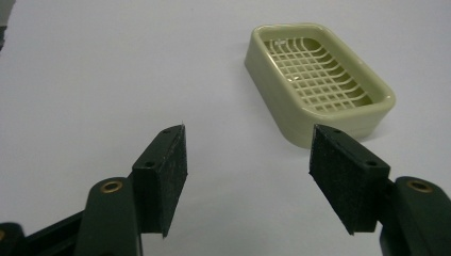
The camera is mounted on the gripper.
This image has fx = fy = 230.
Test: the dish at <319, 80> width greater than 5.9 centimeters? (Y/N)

Y

